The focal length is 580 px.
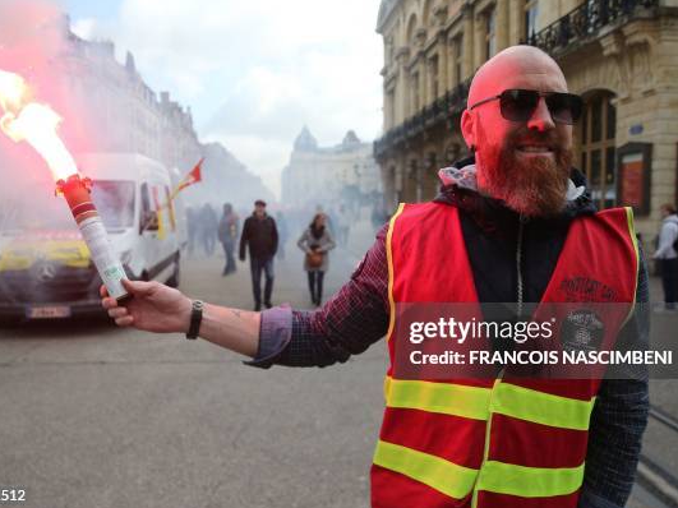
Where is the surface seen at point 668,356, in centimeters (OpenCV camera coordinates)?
(133, 42, 236)

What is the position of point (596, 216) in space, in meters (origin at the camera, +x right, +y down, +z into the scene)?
(0.68, -0.10, 1.53)

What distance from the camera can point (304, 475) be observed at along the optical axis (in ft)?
11.6

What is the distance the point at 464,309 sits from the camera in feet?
4.71

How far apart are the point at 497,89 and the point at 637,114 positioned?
13939 millimetres

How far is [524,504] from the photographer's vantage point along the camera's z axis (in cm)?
138

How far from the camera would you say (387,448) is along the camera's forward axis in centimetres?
148

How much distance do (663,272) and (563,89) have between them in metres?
8.65

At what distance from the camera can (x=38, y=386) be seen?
5251 mm

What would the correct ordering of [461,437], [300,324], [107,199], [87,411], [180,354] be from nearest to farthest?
[461,437] < [300,324] < [87,411] < [180,354] < [107,199]

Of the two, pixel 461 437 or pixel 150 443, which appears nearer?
pixel 461 437

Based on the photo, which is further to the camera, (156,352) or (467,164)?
(156,352)

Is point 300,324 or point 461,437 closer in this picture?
point 461,437

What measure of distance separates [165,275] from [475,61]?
1802 centimetres

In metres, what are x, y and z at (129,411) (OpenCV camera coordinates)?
(-1.68, 1.27, 4.59)

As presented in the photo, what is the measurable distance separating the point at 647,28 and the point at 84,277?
12.6 m

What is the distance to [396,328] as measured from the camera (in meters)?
1.49

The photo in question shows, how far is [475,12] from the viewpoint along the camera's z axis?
2335 cm

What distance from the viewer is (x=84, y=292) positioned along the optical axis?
721cm

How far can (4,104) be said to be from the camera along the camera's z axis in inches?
98.4

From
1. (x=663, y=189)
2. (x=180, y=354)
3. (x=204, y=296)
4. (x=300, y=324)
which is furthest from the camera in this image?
(x=663, y=189)

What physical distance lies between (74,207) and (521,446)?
1383mm

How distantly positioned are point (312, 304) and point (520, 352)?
28.7 feet
